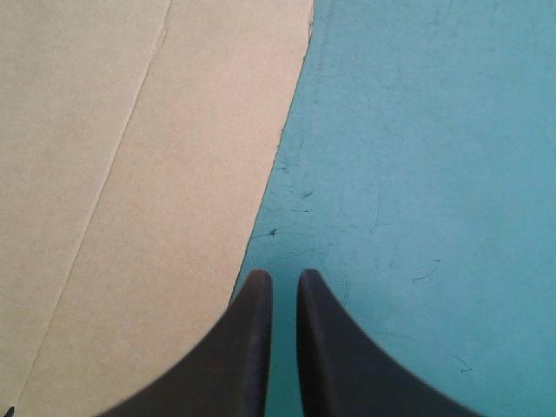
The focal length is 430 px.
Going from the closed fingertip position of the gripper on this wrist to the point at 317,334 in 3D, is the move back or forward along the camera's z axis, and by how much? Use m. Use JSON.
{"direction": "back", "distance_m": 0.037}

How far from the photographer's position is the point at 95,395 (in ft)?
0.816

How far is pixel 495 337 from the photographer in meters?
0.257

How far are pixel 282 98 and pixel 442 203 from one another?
0.403 feet

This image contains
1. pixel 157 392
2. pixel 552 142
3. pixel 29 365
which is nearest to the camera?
pixel 157 392

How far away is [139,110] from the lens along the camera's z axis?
282mm

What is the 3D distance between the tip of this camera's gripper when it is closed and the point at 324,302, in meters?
0.027

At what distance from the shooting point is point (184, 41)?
0.292 meters

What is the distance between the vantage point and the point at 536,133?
280 mm

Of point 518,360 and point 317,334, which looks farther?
point 518,360

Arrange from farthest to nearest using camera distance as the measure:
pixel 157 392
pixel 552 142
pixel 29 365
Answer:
pixel 552 142 > pixel 29 365 > pixel 157 392

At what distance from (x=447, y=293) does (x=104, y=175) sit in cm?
22.4

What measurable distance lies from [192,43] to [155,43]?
2.4 centimetres

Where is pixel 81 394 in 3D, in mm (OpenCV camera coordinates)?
(-112, 119, 249)

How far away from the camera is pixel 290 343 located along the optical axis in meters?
0.256

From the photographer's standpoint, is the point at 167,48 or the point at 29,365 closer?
the point at 29,365

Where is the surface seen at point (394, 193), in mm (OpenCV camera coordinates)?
(75, 3, 273)

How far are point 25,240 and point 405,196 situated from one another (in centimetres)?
23.6

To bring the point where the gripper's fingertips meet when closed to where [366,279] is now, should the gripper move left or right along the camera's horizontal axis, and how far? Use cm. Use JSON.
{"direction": "right", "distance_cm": 5.3}

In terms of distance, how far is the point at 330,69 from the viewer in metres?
0.290

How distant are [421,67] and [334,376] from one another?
0.261 m

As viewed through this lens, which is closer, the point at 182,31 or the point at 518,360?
the point at 518,360

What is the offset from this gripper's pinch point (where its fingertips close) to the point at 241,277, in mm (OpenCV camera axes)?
(-23, 23, 141)

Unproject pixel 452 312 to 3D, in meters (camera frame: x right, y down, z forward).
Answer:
(0.105, 0.074, 0.260)

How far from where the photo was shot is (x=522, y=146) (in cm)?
27.9

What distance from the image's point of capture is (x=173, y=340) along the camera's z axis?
25.5 cm

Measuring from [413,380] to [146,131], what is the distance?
0.244 m
